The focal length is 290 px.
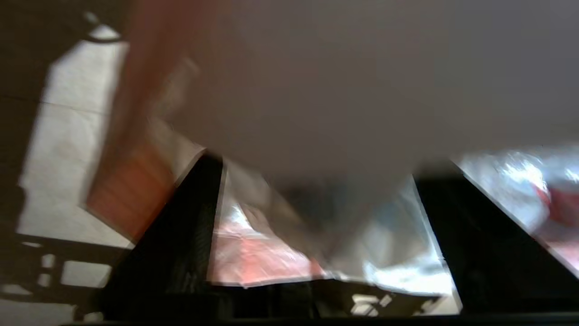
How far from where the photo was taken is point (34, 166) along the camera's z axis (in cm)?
38.5

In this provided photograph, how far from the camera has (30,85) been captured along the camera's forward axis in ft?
1.07

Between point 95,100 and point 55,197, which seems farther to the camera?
point 55,197

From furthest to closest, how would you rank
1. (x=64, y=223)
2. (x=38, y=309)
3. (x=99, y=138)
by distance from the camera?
(x=38, y=309), (x=64, y=223), (x=99, y=138)

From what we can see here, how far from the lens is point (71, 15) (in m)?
0.29

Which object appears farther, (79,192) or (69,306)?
(69,306)

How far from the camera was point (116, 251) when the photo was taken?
49.0 cm

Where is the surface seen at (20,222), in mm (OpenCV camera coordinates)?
(-404, 82, 435)

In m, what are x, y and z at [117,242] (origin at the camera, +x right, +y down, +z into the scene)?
(-0.285, 0.124, 0.481)

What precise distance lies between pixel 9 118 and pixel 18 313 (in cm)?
43.4

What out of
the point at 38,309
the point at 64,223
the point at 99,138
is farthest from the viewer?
the point at 38,309

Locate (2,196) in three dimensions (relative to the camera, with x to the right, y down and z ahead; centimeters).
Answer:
(-40.1, 4.1, 40.7)

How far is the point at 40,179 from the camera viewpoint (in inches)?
15.66

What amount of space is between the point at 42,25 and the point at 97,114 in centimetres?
10.0

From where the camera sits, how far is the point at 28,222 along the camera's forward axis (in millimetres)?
437

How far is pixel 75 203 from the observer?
425 millimetres

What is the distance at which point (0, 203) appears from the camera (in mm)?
413

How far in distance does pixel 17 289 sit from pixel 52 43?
0.47m

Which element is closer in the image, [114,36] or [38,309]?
[114,36]

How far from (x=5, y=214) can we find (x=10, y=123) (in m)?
0.16

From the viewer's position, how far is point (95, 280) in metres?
0.52

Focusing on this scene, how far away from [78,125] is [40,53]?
85 mm

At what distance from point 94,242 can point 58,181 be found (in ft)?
0.41
